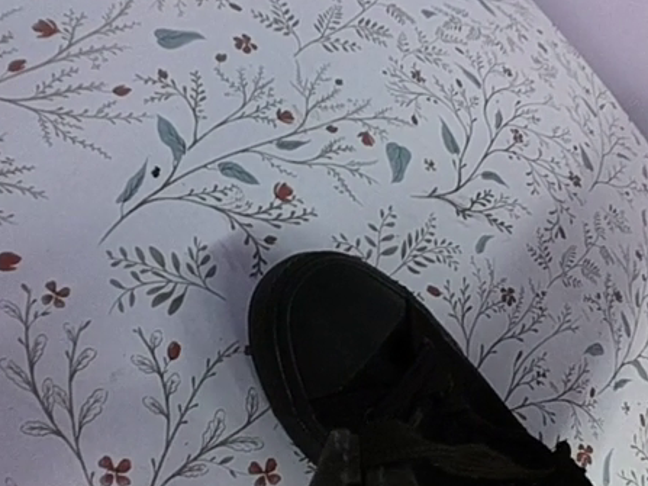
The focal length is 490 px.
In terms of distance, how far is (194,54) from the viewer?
275 mm

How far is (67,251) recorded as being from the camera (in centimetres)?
19.7

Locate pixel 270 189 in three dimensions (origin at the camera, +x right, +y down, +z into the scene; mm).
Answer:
(-28, -28, 259)

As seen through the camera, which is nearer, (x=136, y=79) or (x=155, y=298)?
(x=155, y=298)

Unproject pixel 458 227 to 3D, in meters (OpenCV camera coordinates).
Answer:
(0.087, -0.010, 0.312)

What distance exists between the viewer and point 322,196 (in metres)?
0.273

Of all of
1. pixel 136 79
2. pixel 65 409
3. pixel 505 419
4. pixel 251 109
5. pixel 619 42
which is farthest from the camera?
pixel 619 42

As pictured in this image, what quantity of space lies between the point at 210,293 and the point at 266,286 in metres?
0.037

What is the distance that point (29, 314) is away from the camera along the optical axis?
7.06 inches

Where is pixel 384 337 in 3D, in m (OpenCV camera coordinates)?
(0.024, 0.038, 0.196)

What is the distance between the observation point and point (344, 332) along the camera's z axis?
192mm

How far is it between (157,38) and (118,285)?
0.154 metres

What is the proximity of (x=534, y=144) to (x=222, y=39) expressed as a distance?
279mm

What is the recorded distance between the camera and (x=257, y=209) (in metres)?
0.251

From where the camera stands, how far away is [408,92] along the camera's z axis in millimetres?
351

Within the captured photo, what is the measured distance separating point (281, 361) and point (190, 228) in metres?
0.085

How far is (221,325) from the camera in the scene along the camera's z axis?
217 mm

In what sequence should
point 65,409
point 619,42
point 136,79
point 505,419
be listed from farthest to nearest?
1. point 619,42
2. point 136,79
3. point 505,419
4. point 65,409

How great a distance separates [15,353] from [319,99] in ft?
0.746

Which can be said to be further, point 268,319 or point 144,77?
point 144,77

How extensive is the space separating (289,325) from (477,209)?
7.65 inches

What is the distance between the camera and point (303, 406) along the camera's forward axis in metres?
0.179

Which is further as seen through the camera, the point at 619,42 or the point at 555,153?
the point at 619,42
